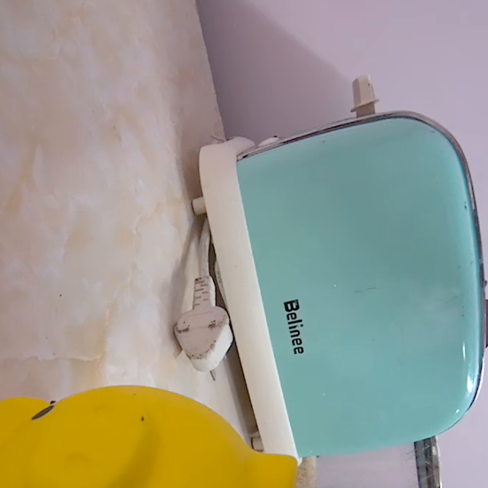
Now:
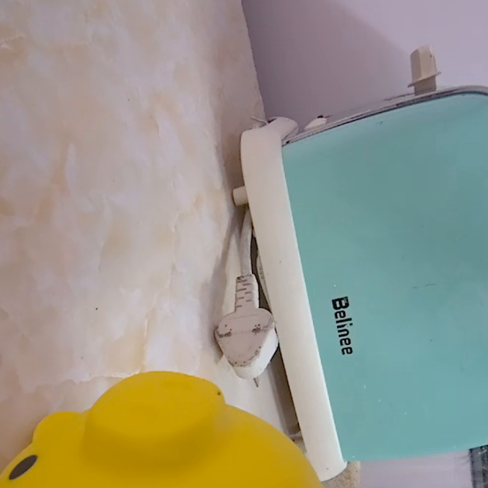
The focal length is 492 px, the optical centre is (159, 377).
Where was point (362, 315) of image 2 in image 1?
[312, 318]
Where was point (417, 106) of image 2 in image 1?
[354, 128]
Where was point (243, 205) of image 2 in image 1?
[202, 214]
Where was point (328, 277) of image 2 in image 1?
[281, 282]
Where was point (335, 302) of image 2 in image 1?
[287, 304]
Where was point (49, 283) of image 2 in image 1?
[16, 267]
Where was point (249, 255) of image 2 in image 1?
[207, 259]
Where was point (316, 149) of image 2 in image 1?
[267, 164]
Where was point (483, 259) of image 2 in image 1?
[416, 266]
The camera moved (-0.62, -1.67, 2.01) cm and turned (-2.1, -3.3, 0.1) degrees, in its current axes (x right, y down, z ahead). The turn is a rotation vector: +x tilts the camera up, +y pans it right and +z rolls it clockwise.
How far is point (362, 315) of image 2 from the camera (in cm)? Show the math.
Match in image 1: (312, 318)
Lens distortion: small
Without the rotation = (312, 318) rotated by (2.1, 3.3, -0.1) degrees = (344, 298)
Parallax in x = 344 − 362 = -18 px
Pixels from centre = 344 − 159 = 185 px
Depth = (focal length × move right − pixels from centre × move ahead) / parallax = (492 × (-0.62) − 185 × 2.01) / (-18) = (-305.04 − 371.85) / (-18) = -676.89 / (-18) = 37.6 cm
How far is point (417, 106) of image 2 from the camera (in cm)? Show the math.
Match in image 1: (354, 128)
Lens distortion: small, but non-square pixels can throw off triangulation
Depth by eye ≈ 33.1 cm
